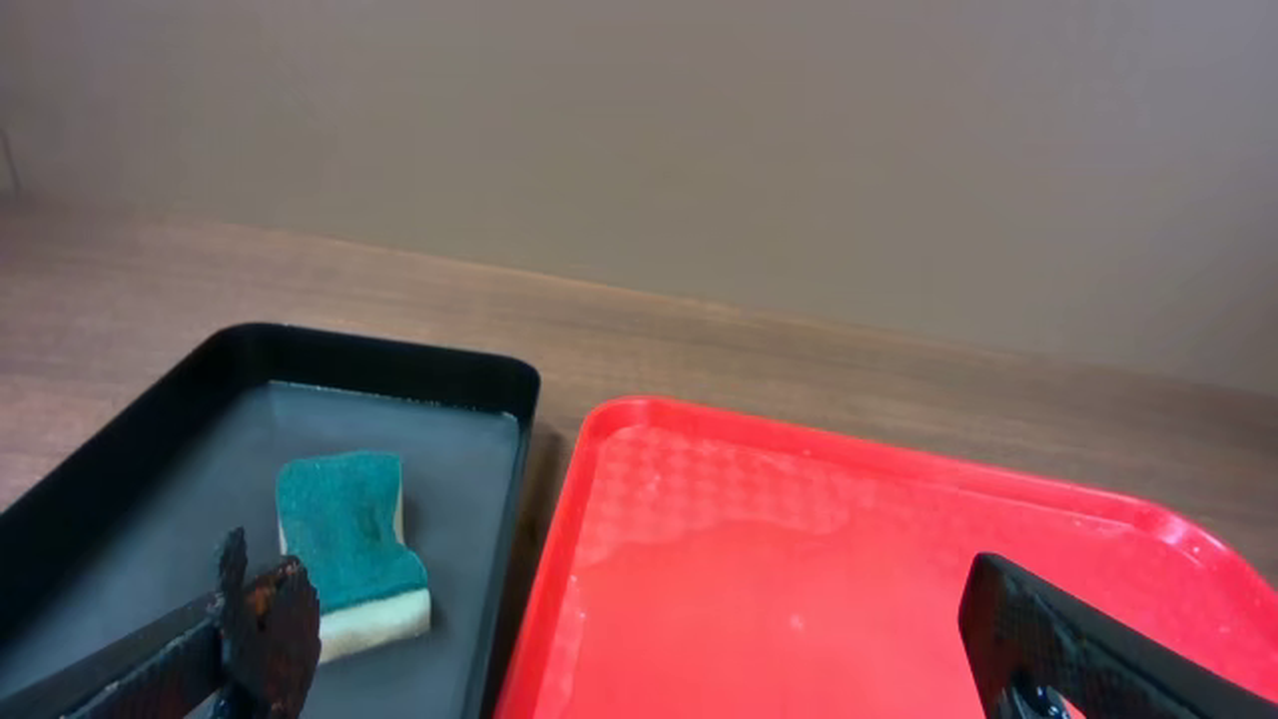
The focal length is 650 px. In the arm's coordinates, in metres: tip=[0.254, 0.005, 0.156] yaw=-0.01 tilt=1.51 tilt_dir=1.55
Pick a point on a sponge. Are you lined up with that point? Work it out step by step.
Sponge: pixel (340, 492)
Going straight down, the gripper lands: below the image
Error right in the image ≈ -0.109 m
Error up in the image ≈ 0.152 m
Image right, in the arm's axes = (cos(yaw), sin(yaw)) = (cos(-0.01), sin(-0.01)) = (1.000, -0.010)
Image up, in the arm's axes = (-sin(yaw), cos(yaw)) = (0.010, 1.000)
Move = error right × image right + error up × image up = -0.109 × (1.000, -0.010) + 0.152 × (0.010, 1.000) = (-0.107, 0.153) m
Target = tip + move = (0.254, 0.005) + (-0.107, 0.153) = (0.147, 0.158) m
Distance to move = √((-0.107)² + 0.153²) = 0.187 m
Lined up (within 0.02 m)? 0.187 ≥ 0.02, so no
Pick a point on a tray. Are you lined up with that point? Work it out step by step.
Tray: pixel (765, 542)
Going straight down, the gripper lands: below the image
Error right in the image ≈ 0.099 m
Error up in the image ≈ 0.186 m
Image right, in the arm's axes = (cos(yaw), sin(yaw)) = (cos(-0.01), sin(-0.01)) = (1.000, -0.010)
Image up, in the arm's axes = (-sin(yaw), cos(yaw)) = (0.010, 1.000)
Move = error right × image right + error up × image up = 0.099 × (1.000, -0.010) + 0.186 × (0.010, 1.000) = (0.101, 0.185) m
Target = tip + move = (0.254, 0.005) + (0.101, 0.185) = (0.355, 0.190) m
Distance to move = √(0.101² + 0.185²) = 0.211 m
Lined up (within 0.02 m)? 0.211 ≥ 0.02, so no
